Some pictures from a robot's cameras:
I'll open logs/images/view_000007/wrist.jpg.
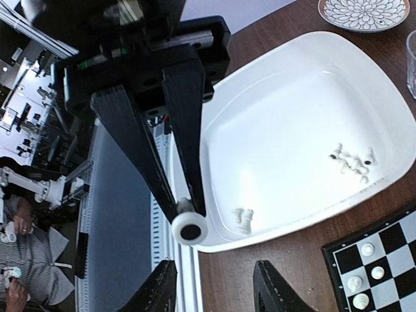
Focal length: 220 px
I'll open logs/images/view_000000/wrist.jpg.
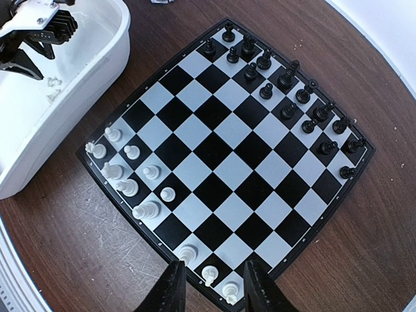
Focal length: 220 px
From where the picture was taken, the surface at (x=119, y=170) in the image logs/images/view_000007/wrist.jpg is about 0.64 metres away.
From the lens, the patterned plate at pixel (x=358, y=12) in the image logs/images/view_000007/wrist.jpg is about 0.34 metres away.
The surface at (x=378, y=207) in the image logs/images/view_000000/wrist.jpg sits 0.24 metres from the camera.
